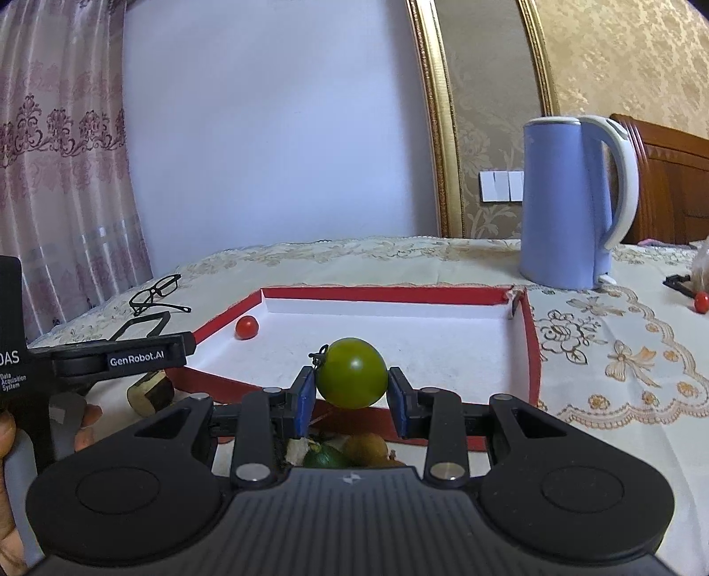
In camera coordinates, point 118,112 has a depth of 40.6 in.
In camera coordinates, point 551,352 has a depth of 10.2 in.
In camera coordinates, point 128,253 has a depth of 48.0 in.
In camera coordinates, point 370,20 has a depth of 31.9 in.
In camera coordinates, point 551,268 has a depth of 15.2 in.
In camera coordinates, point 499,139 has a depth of 32.0 in.
